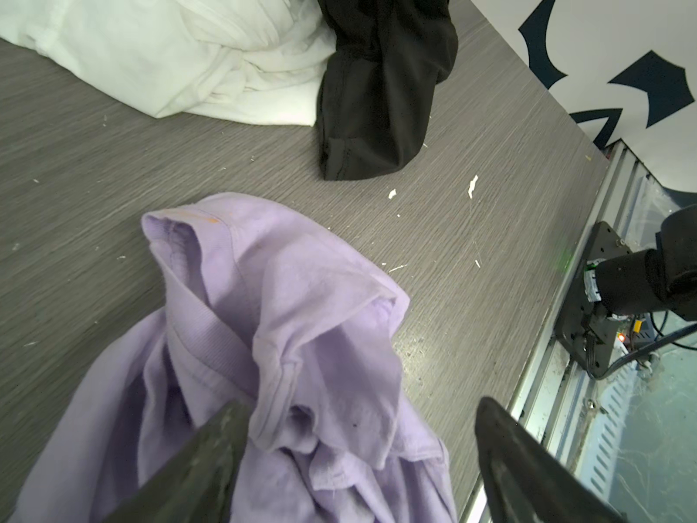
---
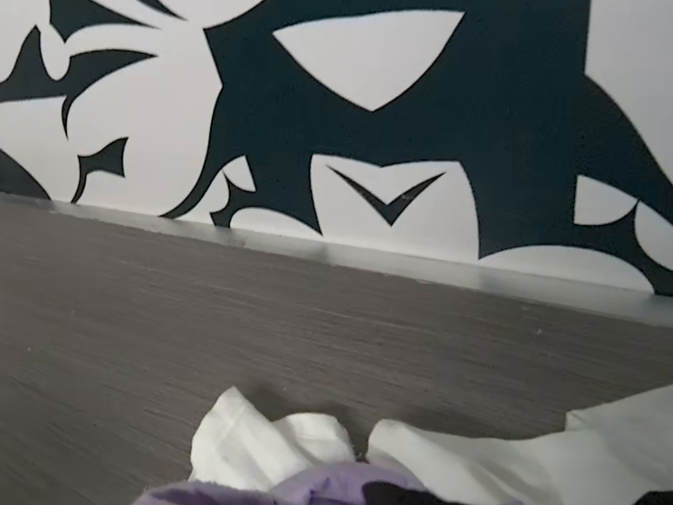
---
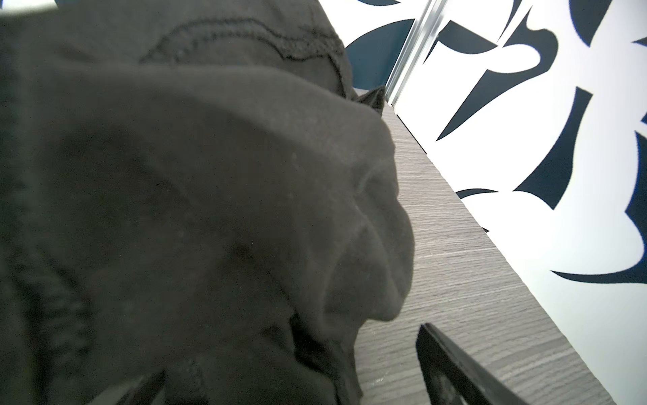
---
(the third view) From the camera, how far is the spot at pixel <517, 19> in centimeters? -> The distance between the camera and the spot at pixel <517, 19> comes out to 28.4 centimeters.
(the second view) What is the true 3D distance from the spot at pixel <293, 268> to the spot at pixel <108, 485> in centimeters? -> Between the spot at pixel <293, 268> and the spot at pixel <108, 485>, the distance is 21.8 centimeters.
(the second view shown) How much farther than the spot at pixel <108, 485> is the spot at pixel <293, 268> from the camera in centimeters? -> Relative to the camera, the spot at pixel <293, 268> is deeper than the spot at pixel <108, 485> by 10.0 centimeters.
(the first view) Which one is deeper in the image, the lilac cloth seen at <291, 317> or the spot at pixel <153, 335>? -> Of the spot at pixel <153, 335> and the lilac cloth seen at <291, 317>, the camera is farther from the spot at pixel <153, 335>.
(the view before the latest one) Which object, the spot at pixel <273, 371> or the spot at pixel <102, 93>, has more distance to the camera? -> In terms of distance to the camera, between the spot at pixel <273, 371> and the spot at pixel <102, 93> the larger belongs to the spot at pixel <102, 93>.
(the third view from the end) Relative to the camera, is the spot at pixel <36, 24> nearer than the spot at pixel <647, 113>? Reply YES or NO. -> YES
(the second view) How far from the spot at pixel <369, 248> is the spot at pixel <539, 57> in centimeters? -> The distance separating the spot at pixel <539, 57> and the spot at pixel <369, 248> is roughly 19.3 centimeters.
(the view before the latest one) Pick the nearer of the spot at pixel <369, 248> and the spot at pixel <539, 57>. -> Between the spot at pixel <369, 248> and the spot at pixel <539, 57>, the one more in the foreground is the spot at pixel <539, 57>.
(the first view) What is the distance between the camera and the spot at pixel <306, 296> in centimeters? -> Measured from the camera, the spot at pixel <306, 296> is 14.1 centimeters away.
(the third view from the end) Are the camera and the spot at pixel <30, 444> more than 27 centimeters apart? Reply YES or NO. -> NO
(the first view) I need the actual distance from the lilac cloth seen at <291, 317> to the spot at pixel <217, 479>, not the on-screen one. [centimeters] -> The real-world distance between the lilac cloth seen at <291, 317> and the spot at pixel <217, 479> is approximately 6.0 centimeters.
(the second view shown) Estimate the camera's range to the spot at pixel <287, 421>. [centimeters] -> The spot at pixel <287, 421> sits 38.4 centimeters from the camera.
